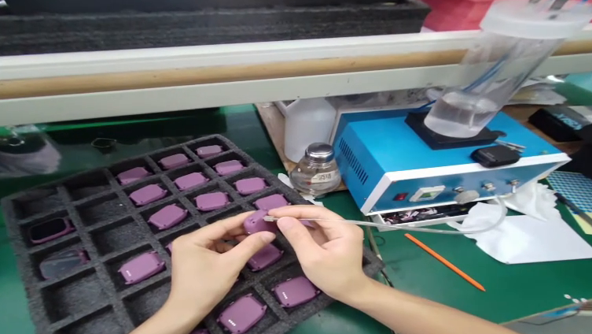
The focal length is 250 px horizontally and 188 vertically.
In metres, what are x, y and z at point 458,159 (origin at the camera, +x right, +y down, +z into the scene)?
(0.205, -0.010, 0.341)

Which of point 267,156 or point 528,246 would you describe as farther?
point 267,156

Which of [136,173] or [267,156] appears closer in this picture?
[136,173]

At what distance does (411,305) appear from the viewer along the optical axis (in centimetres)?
22.5

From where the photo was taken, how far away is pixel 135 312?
243 mm

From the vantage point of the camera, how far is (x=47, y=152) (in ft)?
3.095

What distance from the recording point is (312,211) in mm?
241

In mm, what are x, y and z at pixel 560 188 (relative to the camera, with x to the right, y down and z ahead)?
(485, 55, 487)

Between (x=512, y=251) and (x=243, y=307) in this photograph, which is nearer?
(x=243, y=307)

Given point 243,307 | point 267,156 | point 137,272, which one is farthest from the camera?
point 267,156

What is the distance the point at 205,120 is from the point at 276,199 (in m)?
0.418

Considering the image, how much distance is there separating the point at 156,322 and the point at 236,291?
0.094 metres

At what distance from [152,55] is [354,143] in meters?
0.259

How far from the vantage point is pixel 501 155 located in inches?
12.72

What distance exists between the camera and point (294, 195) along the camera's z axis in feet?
1.265

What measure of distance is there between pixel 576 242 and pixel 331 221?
1.392 ft

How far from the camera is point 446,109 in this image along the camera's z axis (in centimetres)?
35.3

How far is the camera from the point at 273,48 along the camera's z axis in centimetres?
27.9

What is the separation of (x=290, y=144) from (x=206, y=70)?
0.206 metres

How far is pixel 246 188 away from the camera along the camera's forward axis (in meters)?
0.402

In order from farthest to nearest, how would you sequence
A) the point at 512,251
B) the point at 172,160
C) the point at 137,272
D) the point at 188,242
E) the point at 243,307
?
the point at 172,160
the point at 512,251
the point at 137,272
the point at 243,307
the point at 188,242

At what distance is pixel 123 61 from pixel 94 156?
739mm

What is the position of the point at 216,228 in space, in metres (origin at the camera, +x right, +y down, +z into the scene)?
(-0.079, 0.080, 0.238)
